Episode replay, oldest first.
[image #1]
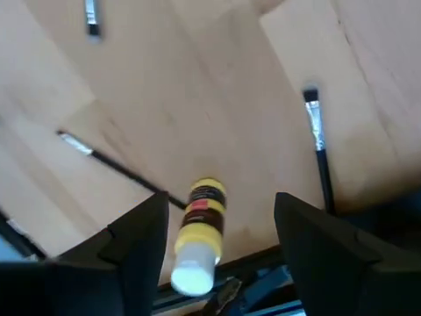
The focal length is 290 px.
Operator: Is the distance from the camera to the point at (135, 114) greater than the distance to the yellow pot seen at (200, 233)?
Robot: Yes
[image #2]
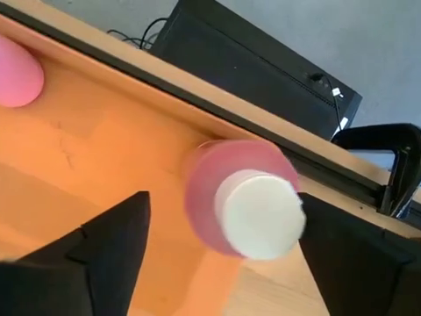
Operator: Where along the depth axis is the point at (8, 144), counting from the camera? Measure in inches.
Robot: Depth: 9.2 inches.
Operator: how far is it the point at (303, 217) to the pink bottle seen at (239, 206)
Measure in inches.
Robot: About 0.9 inches apart.
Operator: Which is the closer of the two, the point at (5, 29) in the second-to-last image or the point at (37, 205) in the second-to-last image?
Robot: The nearer one is the point at (5, 29) in the second-to-last image.
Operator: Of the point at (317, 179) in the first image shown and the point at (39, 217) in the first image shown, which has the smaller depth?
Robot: Pretty sure it's the point at (317, 179) in the first image shown.
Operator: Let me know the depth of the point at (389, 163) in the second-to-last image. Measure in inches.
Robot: 9.3 inches, roughly.
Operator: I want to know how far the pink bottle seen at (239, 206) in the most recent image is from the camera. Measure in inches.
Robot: Close to 3.6 inches.
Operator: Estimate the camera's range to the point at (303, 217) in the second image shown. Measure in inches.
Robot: Around 3.8 inches.
